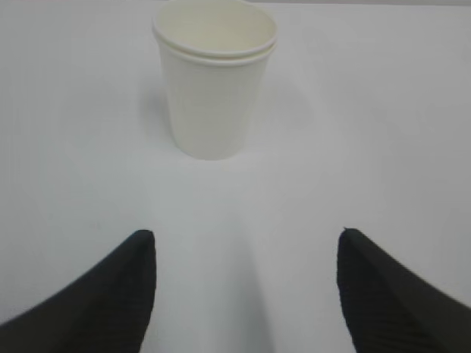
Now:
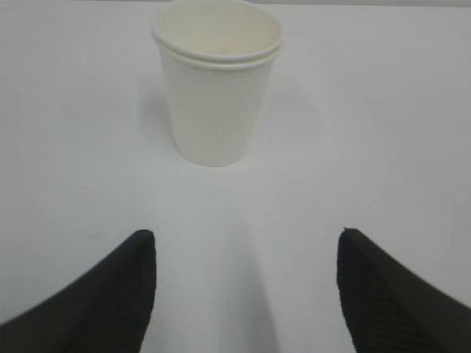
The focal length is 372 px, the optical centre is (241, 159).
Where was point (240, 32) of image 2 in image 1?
[237, 30]
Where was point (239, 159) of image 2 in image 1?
[236, 153]
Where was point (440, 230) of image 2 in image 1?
[429, 219]
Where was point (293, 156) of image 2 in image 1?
[288, 149]
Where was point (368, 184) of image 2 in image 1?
[361, 176]
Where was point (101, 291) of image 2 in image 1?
on the gripper
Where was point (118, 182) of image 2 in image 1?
[120, 175]
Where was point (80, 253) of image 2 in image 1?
[85, 242]
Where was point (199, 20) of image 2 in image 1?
[197, 18]
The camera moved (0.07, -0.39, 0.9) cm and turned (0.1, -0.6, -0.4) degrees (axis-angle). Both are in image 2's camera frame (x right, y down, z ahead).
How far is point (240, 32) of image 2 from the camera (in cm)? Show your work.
Match in image 1: (237, 30)
Lens distortion: small
Without the rotation = (237, 30) rotated by (-0.1, 0.6, 0.4) degrees = (242, 31)
Shift in x = 242 - 240 = 2 px, too small to triangulate
Depth by eye ≈ 22.9 cm
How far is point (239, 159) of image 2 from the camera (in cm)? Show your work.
Match in image 1: (236, 153)
Lens distortion: small
Without the rotation = (236, 153) rotated by (-0.1, 0.6, 0.4) degrees = (240, 154)
Shift in y = 154 - 159 = -5 px, too small to triangulate
Depth by eye ≈ 25.4 cm
